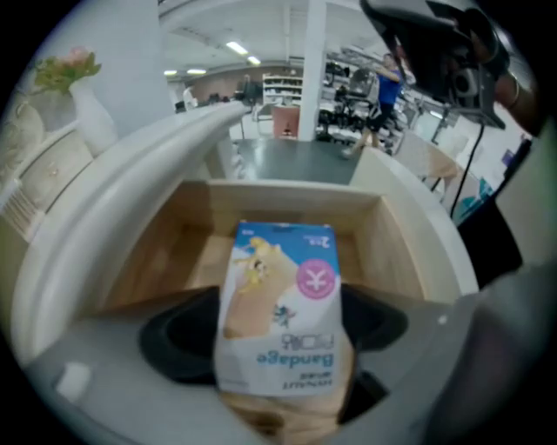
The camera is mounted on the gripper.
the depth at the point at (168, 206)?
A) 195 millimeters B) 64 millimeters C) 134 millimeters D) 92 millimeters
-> C
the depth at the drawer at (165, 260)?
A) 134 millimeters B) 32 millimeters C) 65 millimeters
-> A
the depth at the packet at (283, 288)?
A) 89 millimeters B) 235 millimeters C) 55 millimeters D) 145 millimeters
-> A
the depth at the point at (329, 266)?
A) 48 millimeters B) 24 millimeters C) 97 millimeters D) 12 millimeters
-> C
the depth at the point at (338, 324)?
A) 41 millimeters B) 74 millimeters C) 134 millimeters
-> B
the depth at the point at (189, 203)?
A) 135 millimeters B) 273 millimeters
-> A
